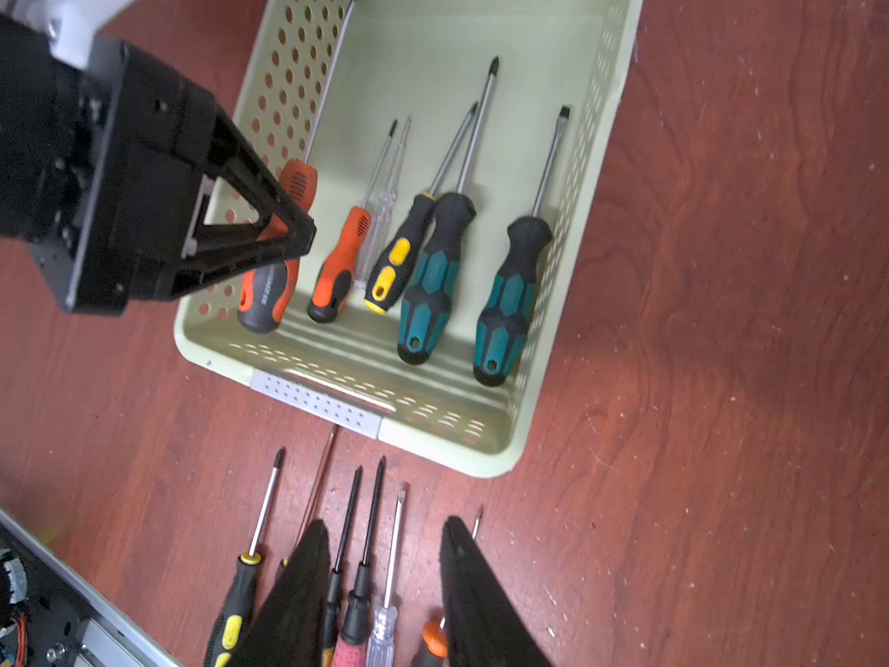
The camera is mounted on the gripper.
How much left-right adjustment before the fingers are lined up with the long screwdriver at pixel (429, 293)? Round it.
Probably 2 centimetres to the right.

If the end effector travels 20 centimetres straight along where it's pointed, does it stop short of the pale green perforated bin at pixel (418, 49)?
yep

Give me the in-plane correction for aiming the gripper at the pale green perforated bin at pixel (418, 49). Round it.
Correction is 2 centimetres to the right and 14 centimetres up.

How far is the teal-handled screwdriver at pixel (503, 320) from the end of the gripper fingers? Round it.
Something like 15 centimetres.

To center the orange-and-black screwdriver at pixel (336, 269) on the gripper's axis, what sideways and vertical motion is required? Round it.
Adjust 4 centimetres to the left and 0 centimetres up.

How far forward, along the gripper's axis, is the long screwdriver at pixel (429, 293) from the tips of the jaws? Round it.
16 centimetres forward.

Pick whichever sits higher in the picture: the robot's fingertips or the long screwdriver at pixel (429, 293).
In the picture, the long screwdriver at pixel (429, 293) appears higher than the robot's fingertips.

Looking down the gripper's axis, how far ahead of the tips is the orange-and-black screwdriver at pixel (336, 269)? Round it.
20 centimetres in the pointing direction.

